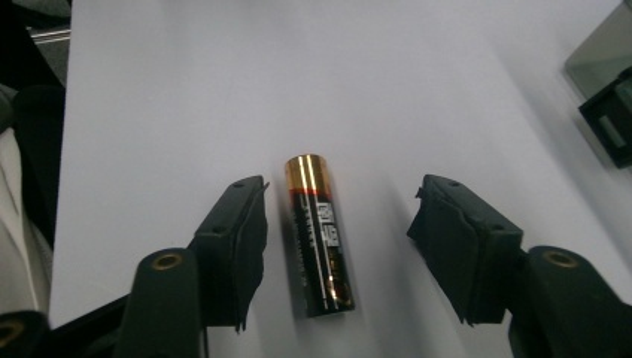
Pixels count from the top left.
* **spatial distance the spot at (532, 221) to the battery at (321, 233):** 0.08m
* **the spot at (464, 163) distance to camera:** 0.12m
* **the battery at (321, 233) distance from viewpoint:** 0.09m
